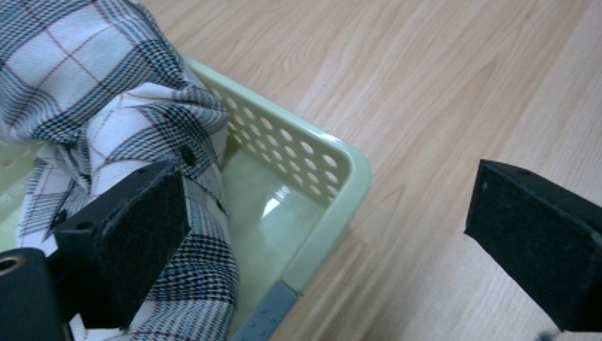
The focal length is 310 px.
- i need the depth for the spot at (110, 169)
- Approximately 14.0 cm.
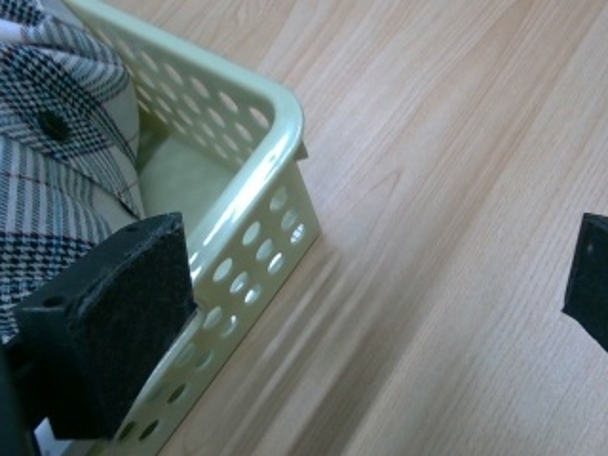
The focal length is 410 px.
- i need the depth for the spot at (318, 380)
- Approximately 16.9 cm.
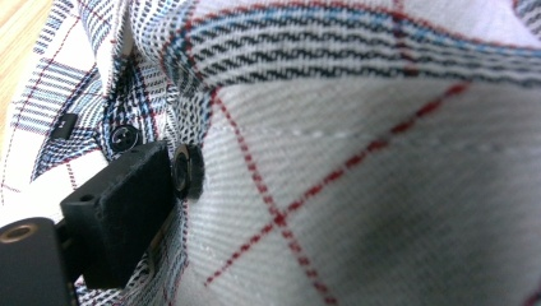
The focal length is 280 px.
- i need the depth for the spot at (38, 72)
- Approximately 13.4 cm.
